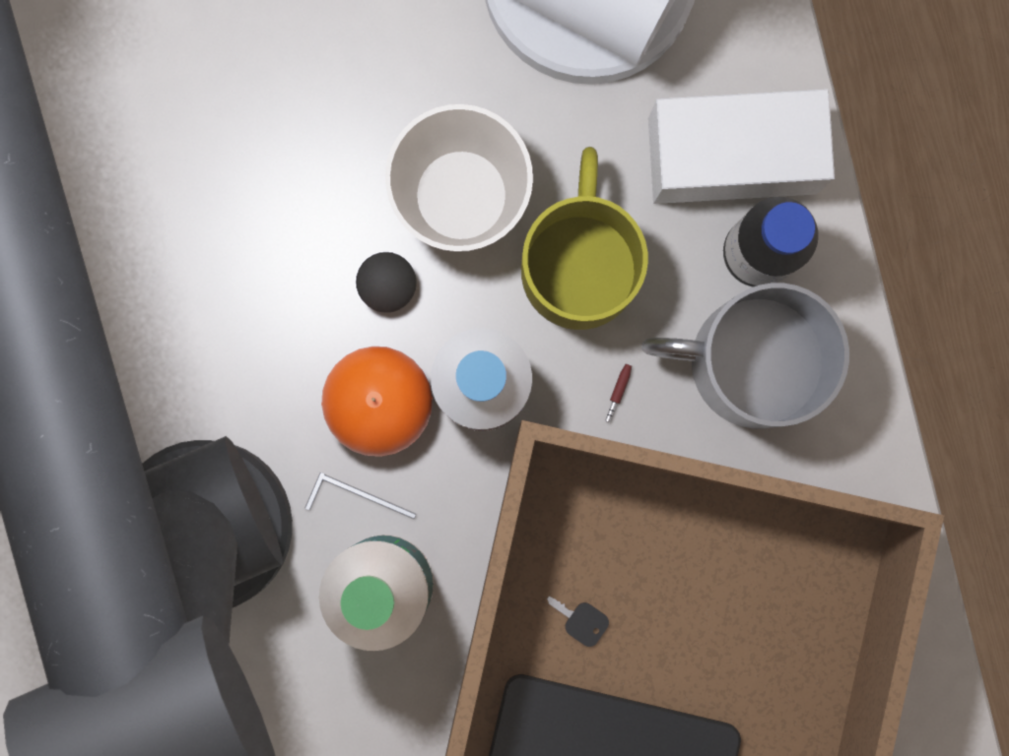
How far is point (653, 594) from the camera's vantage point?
4.500 feet

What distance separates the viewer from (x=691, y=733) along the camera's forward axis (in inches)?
53.54

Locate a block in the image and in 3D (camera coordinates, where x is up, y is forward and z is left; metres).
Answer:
(740, 146), at (0.145, 1.309, -0.148)

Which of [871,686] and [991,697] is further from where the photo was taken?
[991,697]

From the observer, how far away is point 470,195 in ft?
4.529

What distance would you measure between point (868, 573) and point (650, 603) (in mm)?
144

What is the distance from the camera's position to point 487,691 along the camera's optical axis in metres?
1.369

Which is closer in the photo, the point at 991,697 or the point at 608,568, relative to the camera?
the point at 608,568

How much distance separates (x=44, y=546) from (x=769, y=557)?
60.7 centimetres

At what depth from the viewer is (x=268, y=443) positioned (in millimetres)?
1378

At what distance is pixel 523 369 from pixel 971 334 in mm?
1092

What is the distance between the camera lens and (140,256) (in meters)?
1.382

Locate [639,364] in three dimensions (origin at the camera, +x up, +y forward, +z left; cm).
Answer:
(0.9, 138.1, -8.9)

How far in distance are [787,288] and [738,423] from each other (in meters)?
0.113

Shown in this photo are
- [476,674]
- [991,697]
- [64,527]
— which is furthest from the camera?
[991,697]

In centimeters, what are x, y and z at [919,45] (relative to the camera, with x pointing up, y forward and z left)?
(36.0, 226.4, -44.9)

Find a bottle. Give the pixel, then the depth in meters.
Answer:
[376, 593], 1.183 meters

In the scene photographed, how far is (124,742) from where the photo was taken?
0.871 meters

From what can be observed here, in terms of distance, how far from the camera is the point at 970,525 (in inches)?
88.33
